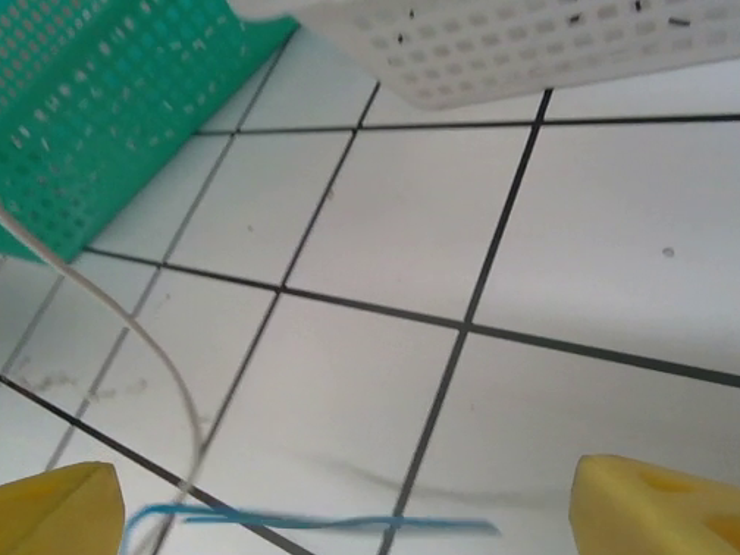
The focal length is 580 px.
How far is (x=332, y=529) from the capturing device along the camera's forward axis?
0.211 m

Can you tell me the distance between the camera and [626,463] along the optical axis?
0.087 metres

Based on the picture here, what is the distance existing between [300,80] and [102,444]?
0.800 feet

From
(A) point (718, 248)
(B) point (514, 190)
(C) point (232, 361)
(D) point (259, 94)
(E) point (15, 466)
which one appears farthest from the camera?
(D) point (259, 94)

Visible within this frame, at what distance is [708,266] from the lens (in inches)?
7.75

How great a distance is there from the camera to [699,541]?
0.218 ft

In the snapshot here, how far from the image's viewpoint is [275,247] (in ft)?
0.985

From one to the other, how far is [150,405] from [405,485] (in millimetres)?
147

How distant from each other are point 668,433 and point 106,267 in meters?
0.326

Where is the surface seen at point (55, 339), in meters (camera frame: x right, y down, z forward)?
(-0.200, 0.040, 0.355)

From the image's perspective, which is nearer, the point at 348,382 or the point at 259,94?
the point at 348,382

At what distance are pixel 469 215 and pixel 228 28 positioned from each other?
8.40 inches

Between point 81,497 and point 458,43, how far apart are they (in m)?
0.209

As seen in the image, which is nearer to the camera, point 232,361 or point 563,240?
point 563,240

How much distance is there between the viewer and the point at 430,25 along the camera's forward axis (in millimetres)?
220

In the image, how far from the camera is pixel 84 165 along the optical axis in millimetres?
348

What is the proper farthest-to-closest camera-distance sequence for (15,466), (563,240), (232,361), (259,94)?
1. (259,94)
2. (15,466)
3. (232,361)
4. (563,240)

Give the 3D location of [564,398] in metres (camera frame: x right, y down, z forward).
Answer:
(0.064, 0.040, 0.197)

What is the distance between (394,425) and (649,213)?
121 mm

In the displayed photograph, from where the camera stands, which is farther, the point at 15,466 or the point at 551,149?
the point at 15,466

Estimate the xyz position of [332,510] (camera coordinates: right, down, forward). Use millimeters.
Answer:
(-14, 87, 215)

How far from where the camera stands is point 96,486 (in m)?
0.083

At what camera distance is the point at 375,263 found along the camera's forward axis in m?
0.264
